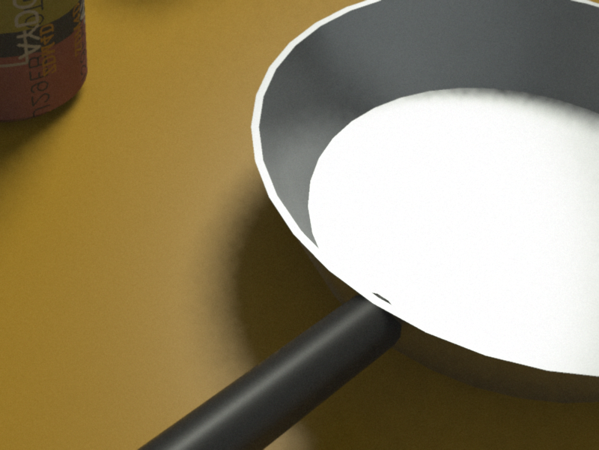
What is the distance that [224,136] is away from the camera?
51.3cm

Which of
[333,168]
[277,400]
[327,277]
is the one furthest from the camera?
[333,168]

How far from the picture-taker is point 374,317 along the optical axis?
0.38 metres

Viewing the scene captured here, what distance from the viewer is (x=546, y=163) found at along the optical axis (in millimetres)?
514

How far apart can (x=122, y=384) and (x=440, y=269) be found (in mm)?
138

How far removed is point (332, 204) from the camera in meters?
0.48

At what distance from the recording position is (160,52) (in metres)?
0.56

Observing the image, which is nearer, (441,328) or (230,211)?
(441,328)

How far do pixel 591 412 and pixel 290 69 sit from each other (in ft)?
0.62

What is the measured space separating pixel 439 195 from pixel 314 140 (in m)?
0.06

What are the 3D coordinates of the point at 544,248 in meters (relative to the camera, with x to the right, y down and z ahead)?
(0.103, 0.010, 0.473)

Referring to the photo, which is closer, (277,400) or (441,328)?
(277,400)

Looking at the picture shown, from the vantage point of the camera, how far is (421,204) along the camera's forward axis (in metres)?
0.49

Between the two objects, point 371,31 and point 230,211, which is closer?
point 230,211

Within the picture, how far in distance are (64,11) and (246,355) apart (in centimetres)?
17.2

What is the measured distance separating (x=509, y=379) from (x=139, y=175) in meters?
0.19

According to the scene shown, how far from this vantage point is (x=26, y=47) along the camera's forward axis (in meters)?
0.48

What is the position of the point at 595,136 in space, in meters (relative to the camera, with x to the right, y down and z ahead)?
(0.140, -0.042, 0.533)

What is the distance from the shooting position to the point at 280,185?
0.44 m

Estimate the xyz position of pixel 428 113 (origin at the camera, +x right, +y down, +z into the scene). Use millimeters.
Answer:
(61, -53, 533)

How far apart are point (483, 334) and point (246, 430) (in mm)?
138

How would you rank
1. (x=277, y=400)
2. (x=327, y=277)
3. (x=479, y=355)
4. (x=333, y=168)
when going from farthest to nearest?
1. (x=333, y=168)
2. (x=327, y=277)
3. (x=479, y=355)
4. (x=277, y=400)

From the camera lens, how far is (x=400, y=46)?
534 millimetres
